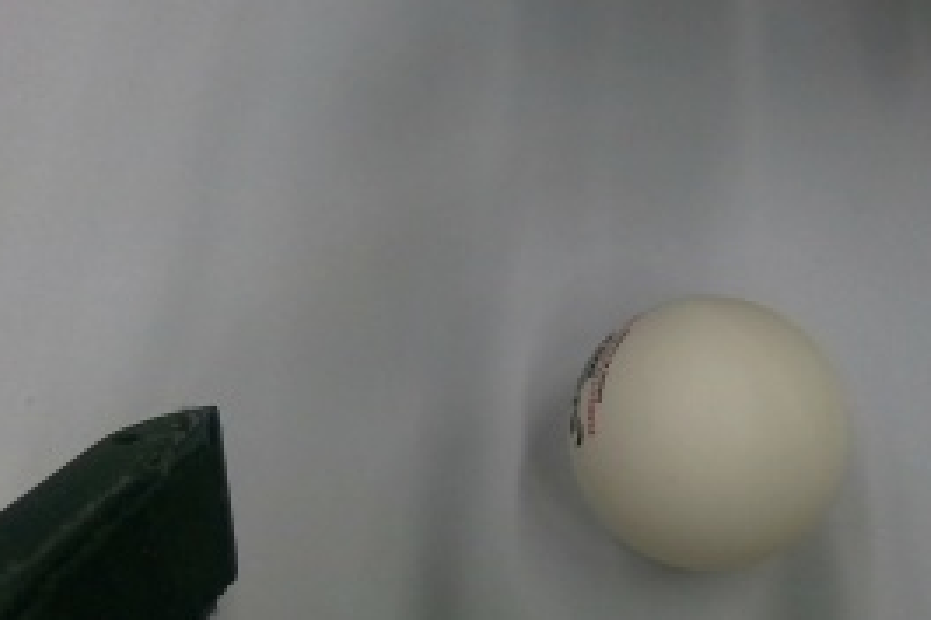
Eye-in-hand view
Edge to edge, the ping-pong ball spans 3.8cm.
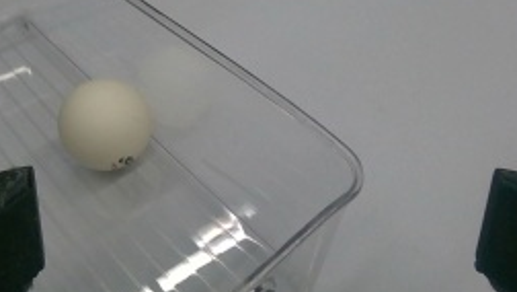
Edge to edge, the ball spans 4.2cm.
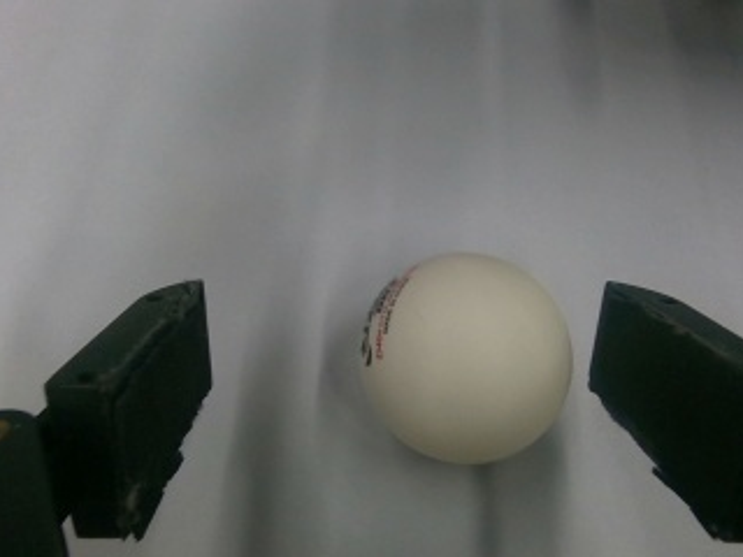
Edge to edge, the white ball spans 3.6cm.
